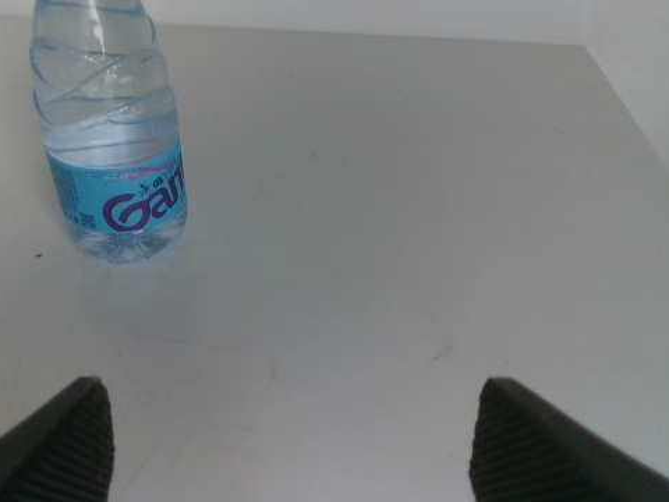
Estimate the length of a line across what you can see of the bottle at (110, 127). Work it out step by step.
Actual span ≈ 6.2 cm
Endpoints: (43, 135), (177, 121)
Span in the image = √((177 − 43)² + (135 − 121)²) = 135 px
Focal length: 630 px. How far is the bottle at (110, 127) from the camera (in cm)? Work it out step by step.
Depth = focal length × actual span / span in the image = 630 × 6.2 / 135 = 28.9 cm
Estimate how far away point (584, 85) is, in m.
0.52
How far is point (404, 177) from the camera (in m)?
0.41
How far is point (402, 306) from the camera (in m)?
0.32
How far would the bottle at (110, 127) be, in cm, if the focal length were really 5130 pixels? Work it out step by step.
Depth = focal length × actual span / span in the image = 5130 × 6.2 / 135 = 235.6 cm
